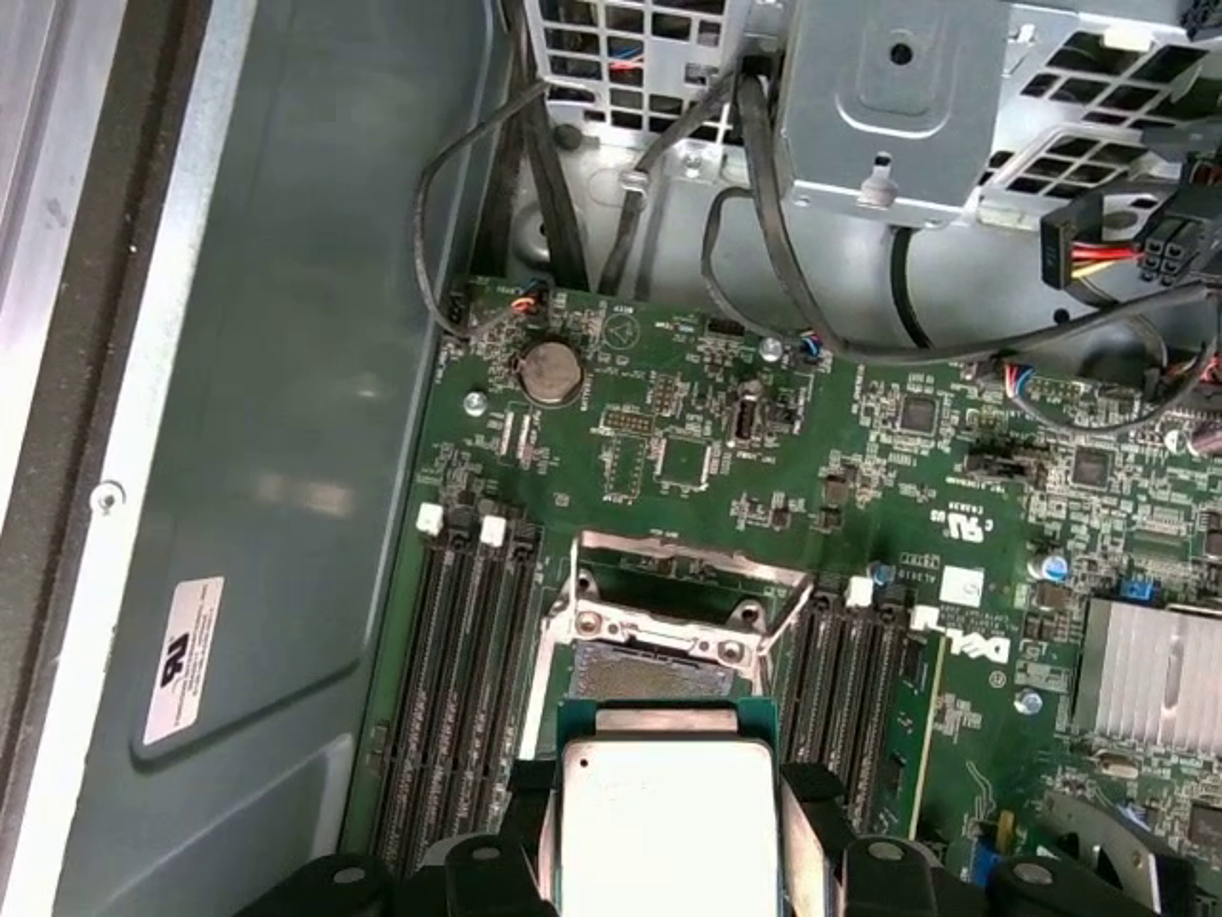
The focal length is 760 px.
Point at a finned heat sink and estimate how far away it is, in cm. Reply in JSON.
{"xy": [1156, 669], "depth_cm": 22.9}
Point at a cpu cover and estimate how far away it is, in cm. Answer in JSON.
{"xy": [673, 558], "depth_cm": 24.9}
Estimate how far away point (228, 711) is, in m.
0.17
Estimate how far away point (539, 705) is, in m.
0.25
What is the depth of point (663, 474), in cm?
25.1
